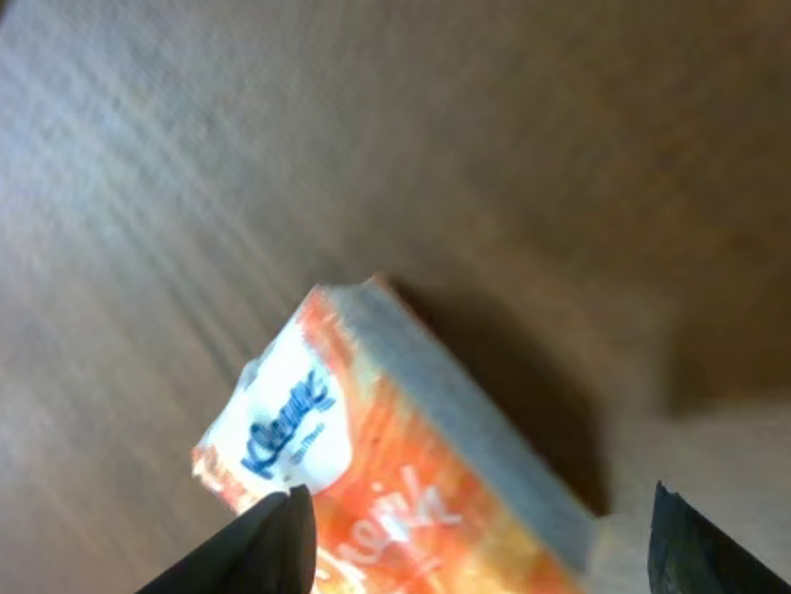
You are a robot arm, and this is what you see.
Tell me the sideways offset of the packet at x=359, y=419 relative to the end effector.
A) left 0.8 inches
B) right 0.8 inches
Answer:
A)
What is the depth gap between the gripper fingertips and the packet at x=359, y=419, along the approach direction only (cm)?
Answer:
1.6 centimetres
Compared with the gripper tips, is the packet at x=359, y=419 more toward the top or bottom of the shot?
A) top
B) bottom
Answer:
A)
